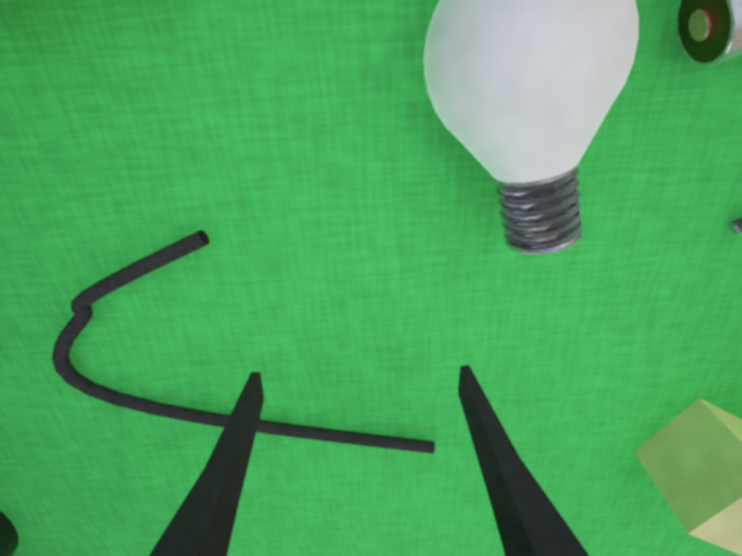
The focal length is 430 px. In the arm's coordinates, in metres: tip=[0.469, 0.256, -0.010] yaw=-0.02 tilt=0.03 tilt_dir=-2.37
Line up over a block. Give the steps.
Block: at (700, 472)
Going straight down, the gripper lands at: (361, 321)
Gap right in the picture ≈ 0.163 m
Gap up in the picture ≈ -0.072 m
Picture right, in the arm's axes = (cos(yaw), sin(yaw)) = (cos(-0.02), sin(-0.02)) = (1.000, -0.020)
Picture up, in the arm's axes = (-sin(yaw), cos(yaw)) = (0.020, 1.000)
Move = gap right × picture right + gap up × picture up = 0.163 × (1.000, -0.020) + (-0.072) × (0.020, 1.000) = (0.162, -0.075) m
New position = tip + move = (0.469, 0.256) + (0.162, -0.075) = (0.631, 0.181) m
Length of the move = √(0.162² + (-0.075)²) = 0.179 m
Already lined up (within 0.02 m)? 0.179 ≥ 0.02, so no
